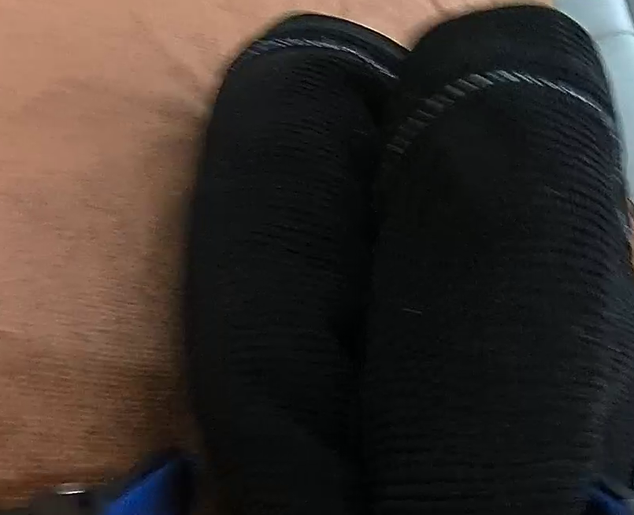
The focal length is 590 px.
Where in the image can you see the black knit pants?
(414, 298)

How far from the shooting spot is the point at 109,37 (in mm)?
189

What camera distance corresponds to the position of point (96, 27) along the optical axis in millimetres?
185

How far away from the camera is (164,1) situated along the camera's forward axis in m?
0.215

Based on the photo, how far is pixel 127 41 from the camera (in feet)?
0.641
